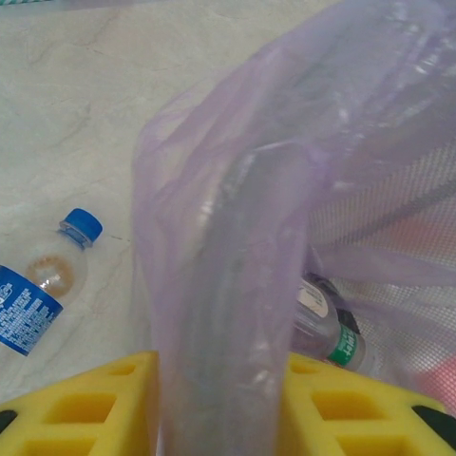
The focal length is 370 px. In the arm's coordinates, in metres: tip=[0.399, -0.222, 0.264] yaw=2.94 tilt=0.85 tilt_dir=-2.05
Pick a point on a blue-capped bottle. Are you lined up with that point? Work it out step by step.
Blue-capped bottle: pixel (3, 318)
Spot straight below the gripper: (123, 367)
Error right in the picture: about -0.086 m
Error up in the picture: about 0.030 m
Picture right, in the arm's axes = (cos(yaw), sin(yaw)) = (cos(2.94), sin(2.94)) = (-0.980, 0.200)
Picture up, in the arm's axes = (-sin(yaw), cos(yaw)) = (-0.200, -0.980)
Move = error right * picture right + error up * picture up = -0.086 * (-0.980, 0.200) + 0.030 * (-0.200, -0.980) = (0.078, -0.047) m
Target = tip + move = (0.399, -0.222) + (0.078, -0.047) = (0.477, -0.269) m
Length of the move = sqrt(0.078^2 + (-0.047)^2) = 0.091 m
Lined up (within 0.02 m)? 0.091 >= 0.02, so no
